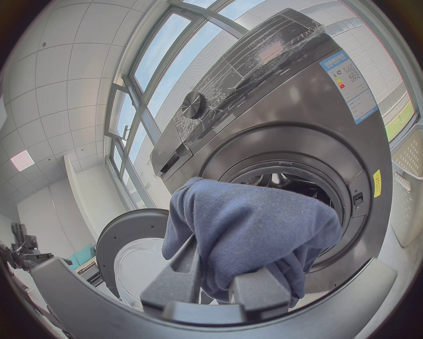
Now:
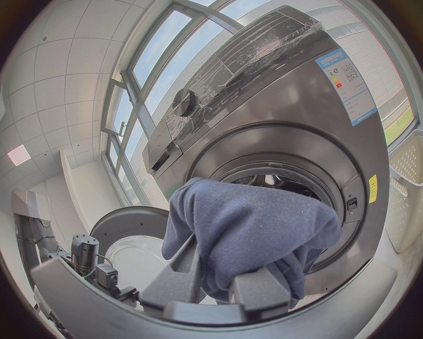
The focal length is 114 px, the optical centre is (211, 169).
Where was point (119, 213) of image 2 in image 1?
[128, 216]
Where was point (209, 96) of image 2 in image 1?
[219, 98]
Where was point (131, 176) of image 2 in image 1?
[136, 180]
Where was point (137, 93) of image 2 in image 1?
[139, 97]
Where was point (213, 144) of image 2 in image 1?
[223, 145]
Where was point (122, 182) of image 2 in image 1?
[126, 185]
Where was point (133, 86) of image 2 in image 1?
[135, 90]
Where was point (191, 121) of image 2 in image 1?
[202, 123]
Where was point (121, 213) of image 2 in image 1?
[130, 216]
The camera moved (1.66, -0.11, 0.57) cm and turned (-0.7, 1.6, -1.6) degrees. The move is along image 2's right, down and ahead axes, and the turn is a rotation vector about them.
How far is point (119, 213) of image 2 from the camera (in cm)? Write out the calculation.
Match in image 1: (128, 216)
Lens distortion: too large to triangulate
Depth ≈ 25.9 cm
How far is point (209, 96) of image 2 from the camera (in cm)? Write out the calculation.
Match in image 1: (219, 98)
Lens distortion: too large to triangulate
Depth ≈ 17.9 cm
